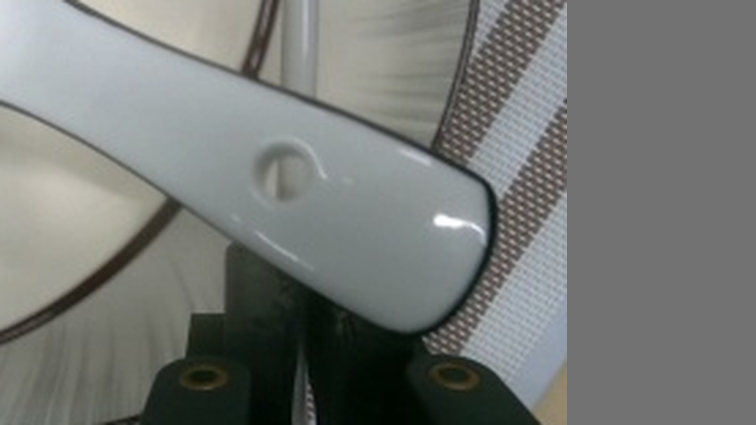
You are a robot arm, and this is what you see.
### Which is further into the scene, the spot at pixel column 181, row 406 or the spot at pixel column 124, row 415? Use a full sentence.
Of the spot at pixel column 181, row 406 and the spot at pixel column 124, row 415, the one farther from the camera is the spot at pixel column 124, row 415.

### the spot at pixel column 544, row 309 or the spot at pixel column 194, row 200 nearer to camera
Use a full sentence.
Between the spot at pixel column 544, row 309 and the spot at pixel column 194, row 200, the one closer to the camera is the spot at pixel column 194, row 200.

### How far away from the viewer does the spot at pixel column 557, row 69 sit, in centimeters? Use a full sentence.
The z-distance from the camera to the spot at pixel column 557, row 69 is 14.4 cm.

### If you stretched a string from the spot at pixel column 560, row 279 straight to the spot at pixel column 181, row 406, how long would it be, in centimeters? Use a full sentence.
A straight line from the spot at pixel column 560, row 279 to the spot at pixel column 181, row 406 would be 11.6 cm long.

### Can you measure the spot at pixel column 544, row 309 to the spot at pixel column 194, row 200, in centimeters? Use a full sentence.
The vector from the spot at pixel column 544, row 309 to the spot at pixel column 194, row 200 has a length of 11.7 cm.

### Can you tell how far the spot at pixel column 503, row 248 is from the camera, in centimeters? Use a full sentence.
The camera is separated from the spot at pixel column 503, row 248 by 14.7 cm.

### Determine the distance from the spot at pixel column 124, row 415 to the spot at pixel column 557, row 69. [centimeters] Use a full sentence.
A string stretched from the spot at pixel column 124, row 415 to the spot at pixel column 557, row 69 would measure 12.3 cm.

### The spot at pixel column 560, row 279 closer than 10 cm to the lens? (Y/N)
N

